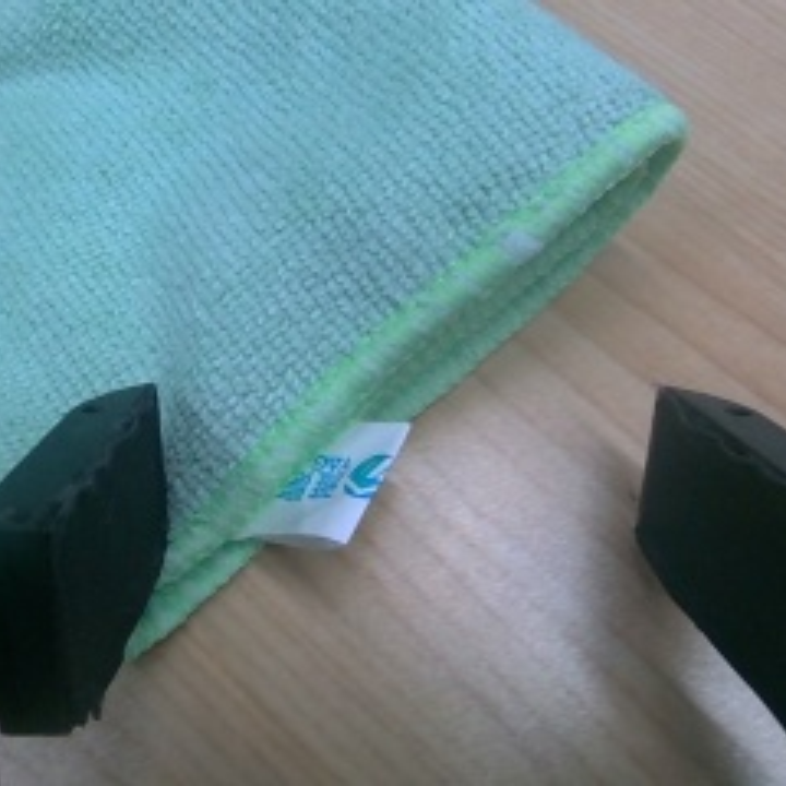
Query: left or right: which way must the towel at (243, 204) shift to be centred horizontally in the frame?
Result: right
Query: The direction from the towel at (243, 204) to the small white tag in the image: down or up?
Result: down
